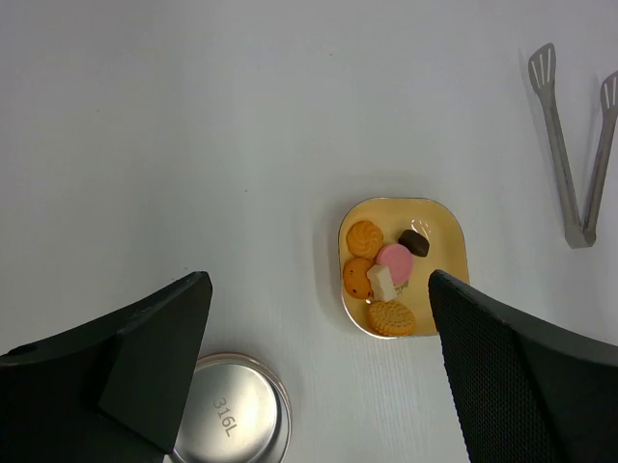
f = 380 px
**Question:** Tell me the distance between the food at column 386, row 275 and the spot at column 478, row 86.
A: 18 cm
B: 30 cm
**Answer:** B

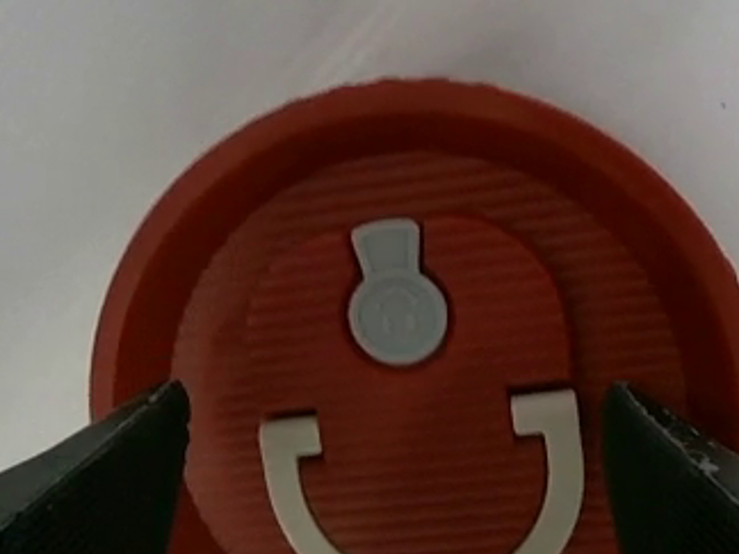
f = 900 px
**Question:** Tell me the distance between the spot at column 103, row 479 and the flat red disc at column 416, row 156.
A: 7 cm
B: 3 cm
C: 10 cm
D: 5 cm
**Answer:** A

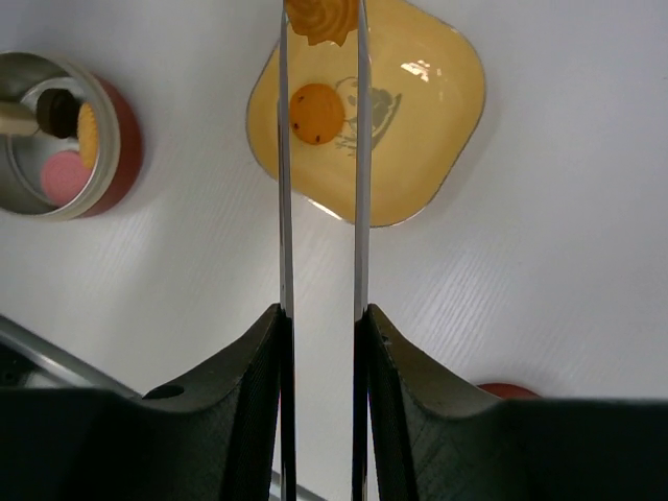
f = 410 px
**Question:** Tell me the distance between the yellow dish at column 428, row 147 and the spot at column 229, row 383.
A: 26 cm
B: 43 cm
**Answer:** A

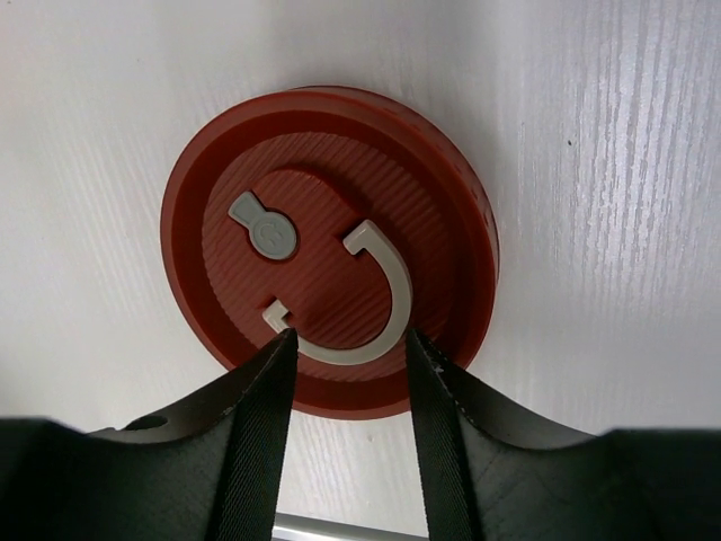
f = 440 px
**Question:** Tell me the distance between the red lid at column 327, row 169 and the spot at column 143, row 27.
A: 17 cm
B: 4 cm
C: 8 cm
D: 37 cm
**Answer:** C

